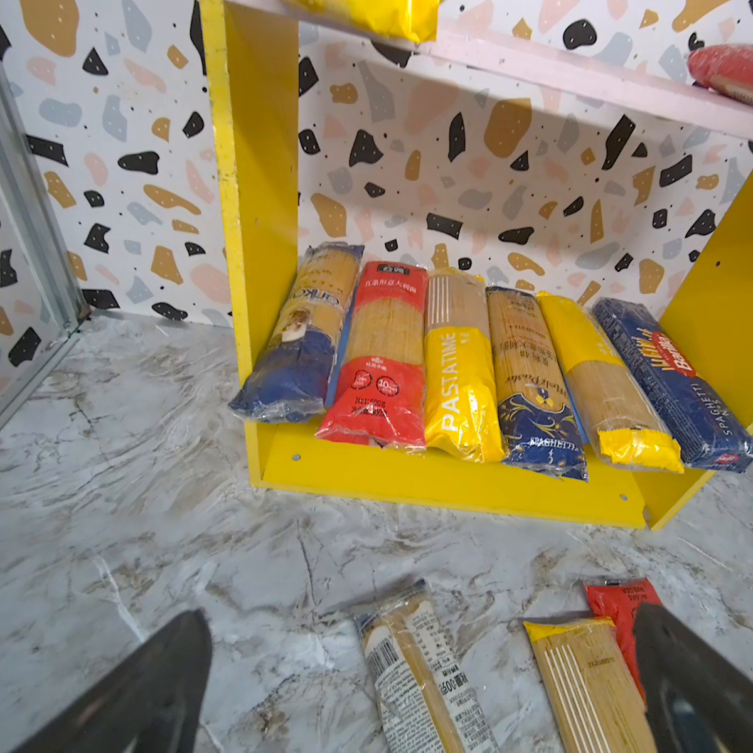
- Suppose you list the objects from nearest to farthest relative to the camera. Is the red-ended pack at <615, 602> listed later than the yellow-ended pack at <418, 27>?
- yes
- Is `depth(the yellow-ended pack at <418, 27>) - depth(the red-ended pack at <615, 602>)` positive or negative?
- negative
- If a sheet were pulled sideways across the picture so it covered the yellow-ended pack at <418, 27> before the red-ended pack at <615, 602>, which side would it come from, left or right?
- left
